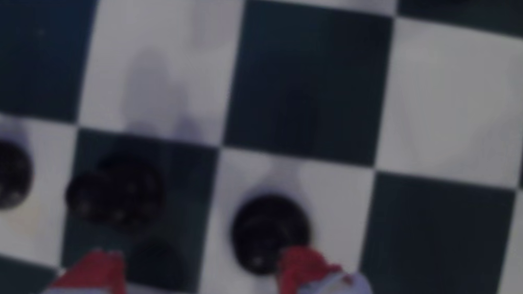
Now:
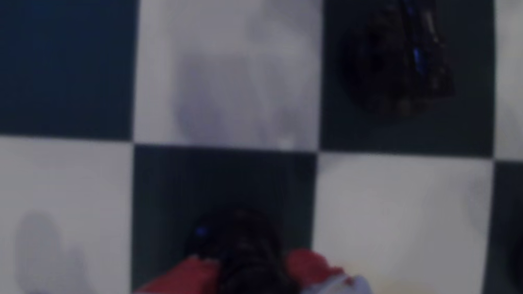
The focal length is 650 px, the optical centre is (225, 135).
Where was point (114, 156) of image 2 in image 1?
[226, 5]
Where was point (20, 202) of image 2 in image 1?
[137, 41]
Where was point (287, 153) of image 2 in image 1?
[370, 14]
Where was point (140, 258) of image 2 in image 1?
[240, 93]
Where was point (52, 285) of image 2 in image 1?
[155, 115]
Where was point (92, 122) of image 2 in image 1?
out of view
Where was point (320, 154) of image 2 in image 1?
[396, 18]
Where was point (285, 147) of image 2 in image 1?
[368, 9]
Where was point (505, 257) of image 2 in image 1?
out of view
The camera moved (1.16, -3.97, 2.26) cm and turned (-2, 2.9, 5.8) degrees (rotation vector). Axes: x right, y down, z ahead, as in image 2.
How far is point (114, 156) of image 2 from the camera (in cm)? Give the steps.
Match in image 1: (226, 5)
Lens distortion: small
Corrected for the turn = (226, 5) rotated by (2, -2.9, -5.8) degrees = (179, -17)
Shift in y = -17 - 156 = -173 px
Pixels from centre = -17 - 135 = -152 px
Depth = (focal length * move down - pixels from centre * move ahead) / shift = (650 * (-3.97) - (-152) * 2.26) / (-173) = (-2580.5 - (-343.52)) / (-173) = -2236.98 / (-173) = 12.9 cm
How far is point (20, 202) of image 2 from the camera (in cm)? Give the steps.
Match in image 1: (137, 41)
Lens distortion: too large to triangulate
Depth ≈ 12.9 cm
